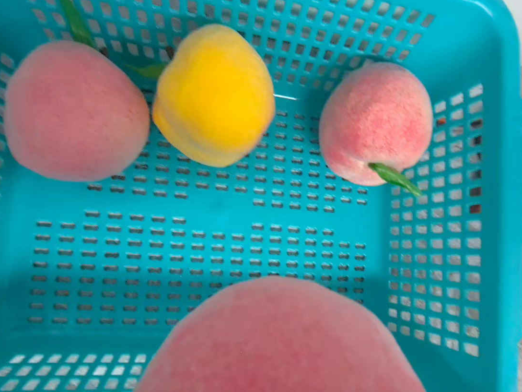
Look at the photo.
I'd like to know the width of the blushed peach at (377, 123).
7.4 centimetres
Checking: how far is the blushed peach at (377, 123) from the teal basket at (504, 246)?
10.3 centimetres
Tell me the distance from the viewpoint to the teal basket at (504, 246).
19.1 centimetres
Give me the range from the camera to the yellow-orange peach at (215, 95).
18.0 centimetres
